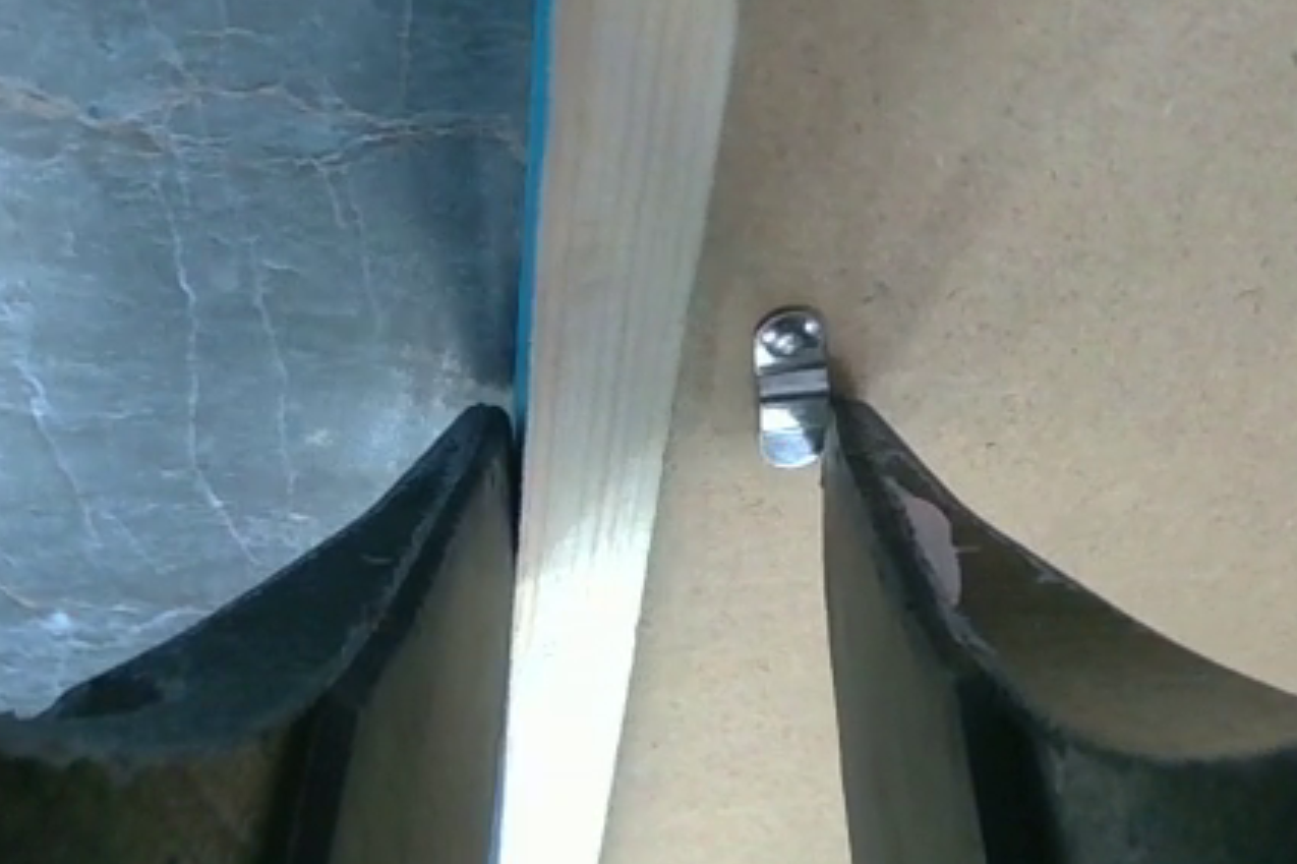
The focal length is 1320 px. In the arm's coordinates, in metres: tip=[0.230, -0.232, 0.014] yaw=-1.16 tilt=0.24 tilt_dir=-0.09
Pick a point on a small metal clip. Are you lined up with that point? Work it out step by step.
Small metal clip: at (794, 413)
Where the gripper would land: (669, 437)
Error right in the image: about 0.014 m
Error up in the image: about 0.003 m
Image right, in the arm's axes = (cos(yaw), sin(yaw)) = (cos(-1.16), sin(-1.16)) = (0.399, -0.917)
Image up, in the arm's axes = (-sin(yaw), cos(yaw)) = (0.917, 0.399)
Move = error right * image right + error up * image up = 0.014 * (0.399, -0.917) + 0.003 * (0.917, 0.399) = (0.008, -0.012) m
Target = tip + move = (0.230, -0.232) + (0.008, -0.012) = (0.238, -0.244) m
Distance to move = sqrt(0.008^2 + (-0.012)^2) = 0.014 m
Lined up (within 0.02 m)? 0.014 < 0.02, so yes
